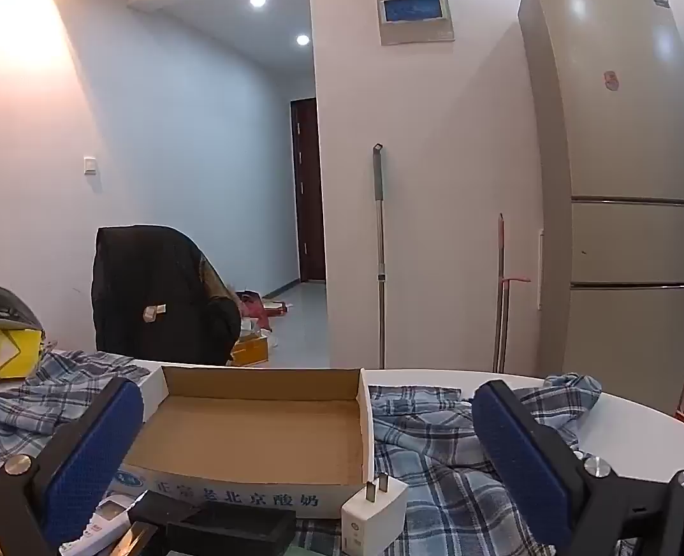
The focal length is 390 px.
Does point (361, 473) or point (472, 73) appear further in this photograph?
point (472, 73)

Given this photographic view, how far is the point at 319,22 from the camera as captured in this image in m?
1.534

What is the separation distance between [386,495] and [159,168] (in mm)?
2587

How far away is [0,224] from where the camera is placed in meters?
1.252

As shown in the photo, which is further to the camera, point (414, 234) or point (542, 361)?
point (414, 234)

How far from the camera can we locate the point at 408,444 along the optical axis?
340mm

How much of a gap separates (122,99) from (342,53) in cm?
139.3

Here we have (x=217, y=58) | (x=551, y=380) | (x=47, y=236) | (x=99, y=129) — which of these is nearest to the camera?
(x=551, y=380)

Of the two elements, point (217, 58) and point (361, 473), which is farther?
point (217, 58)

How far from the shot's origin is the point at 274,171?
13.048ft

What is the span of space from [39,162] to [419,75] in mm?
1827

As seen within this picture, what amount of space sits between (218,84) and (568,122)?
2.873 m

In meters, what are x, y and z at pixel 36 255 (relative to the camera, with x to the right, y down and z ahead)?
(-1.463, -0.101, 1.469)

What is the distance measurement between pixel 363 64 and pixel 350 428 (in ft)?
5.192

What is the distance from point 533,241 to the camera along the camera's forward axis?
1.461 meters

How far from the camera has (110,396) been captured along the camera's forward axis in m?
0.085

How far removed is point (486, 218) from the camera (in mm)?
1502

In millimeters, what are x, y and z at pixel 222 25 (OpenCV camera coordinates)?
(-920, -2034, 2575)

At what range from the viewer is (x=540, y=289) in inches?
58.06

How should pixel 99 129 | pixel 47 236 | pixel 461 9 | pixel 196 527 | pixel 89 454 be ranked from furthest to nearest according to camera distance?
pixel 99 129, pixel 47 236, pixel 461 9, pixel 196 527, pixel 89 454

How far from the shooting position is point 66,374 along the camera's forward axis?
462 mm

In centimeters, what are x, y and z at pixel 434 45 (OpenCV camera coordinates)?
(41.4, -97.3, 142.0)

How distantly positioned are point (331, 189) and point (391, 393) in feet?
4.380
